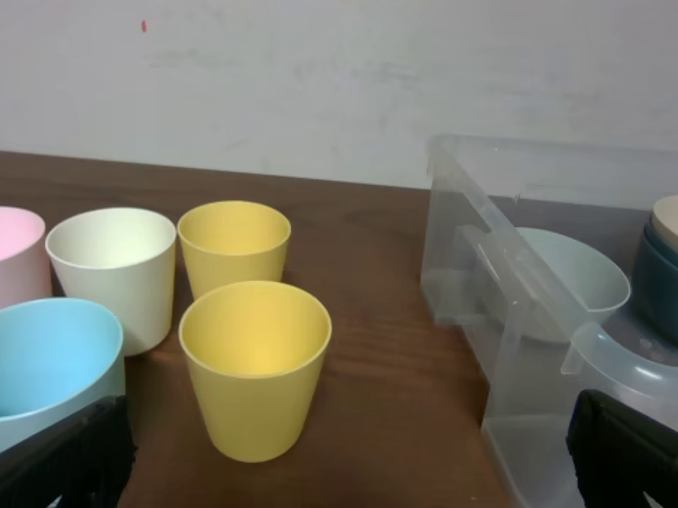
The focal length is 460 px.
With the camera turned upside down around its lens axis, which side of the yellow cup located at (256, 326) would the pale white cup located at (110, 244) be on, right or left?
right
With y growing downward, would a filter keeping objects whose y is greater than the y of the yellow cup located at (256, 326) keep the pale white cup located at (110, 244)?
no
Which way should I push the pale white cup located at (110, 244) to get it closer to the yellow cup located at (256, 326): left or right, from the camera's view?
right
